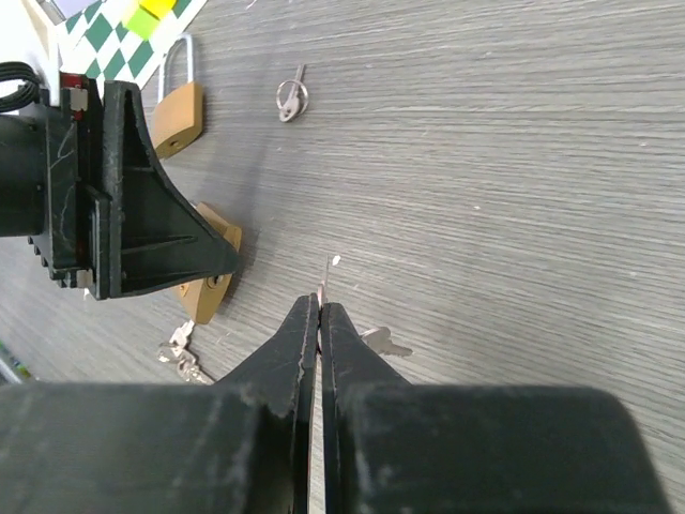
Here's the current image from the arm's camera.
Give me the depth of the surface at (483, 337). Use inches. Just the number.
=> 8.1
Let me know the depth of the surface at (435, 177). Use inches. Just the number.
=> 9.4
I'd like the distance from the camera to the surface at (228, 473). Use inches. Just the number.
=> 1.4
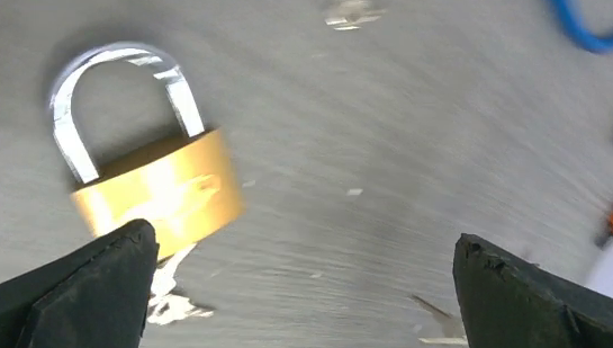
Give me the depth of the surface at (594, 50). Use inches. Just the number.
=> 15.7
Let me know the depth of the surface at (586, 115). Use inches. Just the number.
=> 18.2
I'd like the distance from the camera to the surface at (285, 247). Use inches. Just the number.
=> 11.8
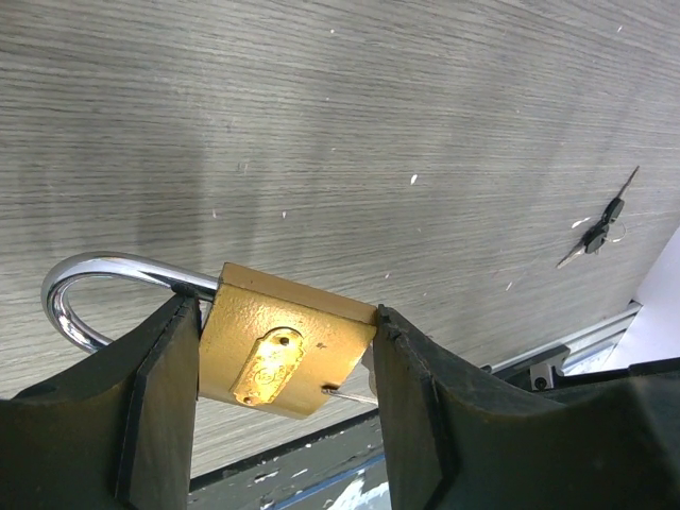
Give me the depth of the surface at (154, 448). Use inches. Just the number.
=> 3.3
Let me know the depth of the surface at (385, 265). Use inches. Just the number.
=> 10.8
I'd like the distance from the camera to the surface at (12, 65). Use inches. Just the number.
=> 4.8
